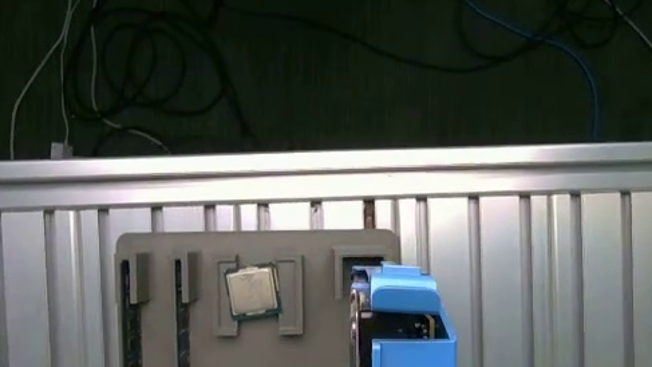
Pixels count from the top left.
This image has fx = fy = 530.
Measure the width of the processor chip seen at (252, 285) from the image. 3 cm
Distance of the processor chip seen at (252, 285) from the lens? 38 cm
